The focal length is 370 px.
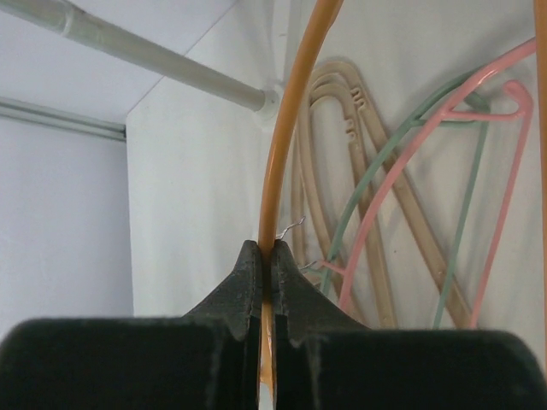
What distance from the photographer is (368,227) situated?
345mm

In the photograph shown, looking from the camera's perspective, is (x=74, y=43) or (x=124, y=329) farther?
(x=74, y=43)

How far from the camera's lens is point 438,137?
31.9 cm

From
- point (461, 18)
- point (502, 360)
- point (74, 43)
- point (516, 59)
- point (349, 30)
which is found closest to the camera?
point (502, 360)

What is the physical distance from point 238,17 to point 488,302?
492 mm

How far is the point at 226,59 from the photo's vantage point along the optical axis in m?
0.56

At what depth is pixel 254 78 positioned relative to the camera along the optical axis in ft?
1.66

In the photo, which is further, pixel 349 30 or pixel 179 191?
pixel 179 191

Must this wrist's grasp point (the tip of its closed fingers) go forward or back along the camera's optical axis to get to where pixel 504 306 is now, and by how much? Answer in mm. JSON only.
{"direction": "forward", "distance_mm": 124}

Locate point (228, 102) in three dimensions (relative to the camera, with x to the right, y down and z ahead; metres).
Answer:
(-0.066, -0.151, 0.544)

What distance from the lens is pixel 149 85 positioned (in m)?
0.73

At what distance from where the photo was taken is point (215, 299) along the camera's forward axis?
0.09m

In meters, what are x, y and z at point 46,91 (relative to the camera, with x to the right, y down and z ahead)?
(-0.435, -0.217, 0.698)

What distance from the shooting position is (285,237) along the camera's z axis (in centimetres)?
43.4

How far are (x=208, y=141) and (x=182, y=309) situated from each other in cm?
26.9

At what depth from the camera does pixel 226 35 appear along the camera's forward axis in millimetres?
561

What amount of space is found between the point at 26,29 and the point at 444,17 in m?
0.58

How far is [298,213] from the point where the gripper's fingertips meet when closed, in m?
0.28

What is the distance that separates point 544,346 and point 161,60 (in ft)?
1.22

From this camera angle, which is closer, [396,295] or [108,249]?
[396,295]

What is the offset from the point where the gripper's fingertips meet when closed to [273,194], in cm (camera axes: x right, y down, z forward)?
(0.2, -2.1, -2.1)

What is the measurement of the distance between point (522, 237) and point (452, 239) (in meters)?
0.05

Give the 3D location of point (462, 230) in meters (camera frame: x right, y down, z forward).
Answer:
(0.153, 0.020, 0.297)

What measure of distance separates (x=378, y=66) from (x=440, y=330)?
1.241 feet

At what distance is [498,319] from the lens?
27.5 cm

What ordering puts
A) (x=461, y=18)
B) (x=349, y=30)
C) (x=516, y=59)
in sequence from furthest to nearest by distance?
(x=349, y=30) → (x=461, y=18) → (x=516, y=59)

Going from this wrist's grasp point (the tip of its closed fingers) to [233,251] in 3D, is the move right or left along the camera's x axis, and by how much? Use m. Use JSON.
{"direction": "left", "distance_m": 0.052}
